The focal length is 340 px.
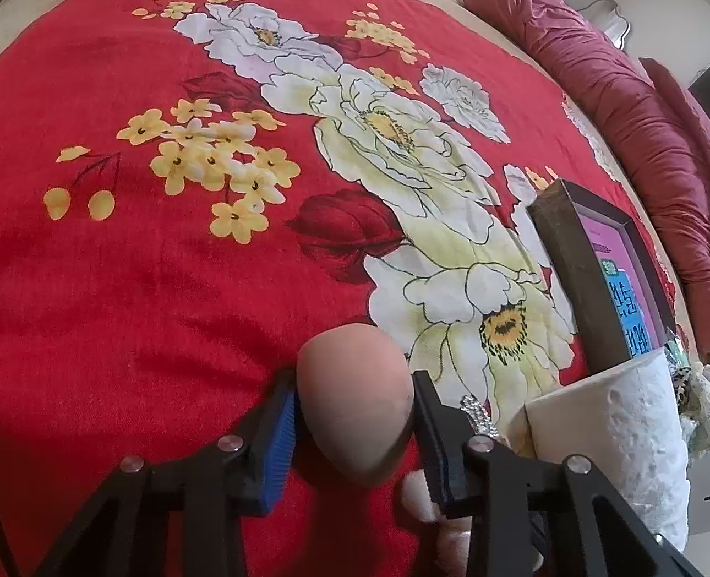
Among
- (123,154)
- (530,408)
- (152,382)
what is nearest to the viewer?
(152,382)

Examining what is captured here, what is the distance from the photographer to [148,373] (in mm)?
95

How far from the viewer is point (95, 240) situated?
0.332ft

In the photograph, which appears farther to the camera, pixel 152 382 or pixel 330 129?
pixel 330 129

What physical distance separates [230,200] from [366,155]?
8.9cm

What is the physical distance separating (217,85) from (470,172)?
7.25 inches

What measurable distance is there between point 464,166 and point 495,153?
6.7 centimetres

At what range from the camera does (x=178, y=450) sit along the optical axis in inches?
3.51

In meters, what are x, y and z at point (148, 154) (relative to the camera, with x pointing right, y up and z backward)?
(-0.093, 0.060, -0.123)

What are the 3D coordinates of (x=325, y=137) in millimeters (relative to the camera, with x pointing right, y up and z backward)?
(-17, 85, -178)

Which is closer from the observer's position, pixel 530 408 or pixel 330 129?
pixel 530 408

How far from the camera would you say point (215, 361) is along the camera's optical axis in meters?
0.11

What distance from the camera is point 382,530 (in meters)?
0.10

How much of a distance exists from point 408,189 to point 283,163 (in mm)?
74

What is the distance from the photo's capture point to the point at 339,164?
17.3cm

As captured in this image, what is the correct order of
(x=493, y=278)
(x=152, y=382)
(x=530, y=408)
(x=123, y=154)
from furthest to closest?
(x=493, y=278), (x=530, y=408), (x=123, y=154), (x=152, y=382)

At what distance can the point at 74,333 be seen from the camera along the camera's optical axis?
87 millimetres

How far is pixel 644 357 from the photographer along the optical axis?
113 millimetres

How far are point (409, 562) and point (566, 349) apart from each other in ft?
0.53

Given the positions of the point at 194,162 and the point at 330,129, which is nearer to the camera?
the point at 194,162

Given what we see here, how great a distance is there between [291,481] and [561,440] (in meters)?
0.13

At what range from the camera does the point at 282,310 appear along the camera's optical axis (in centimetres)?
12.5

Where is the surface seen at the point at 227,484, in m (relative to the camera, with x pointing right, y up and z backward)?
(-0.029, -0.044, -0.063)
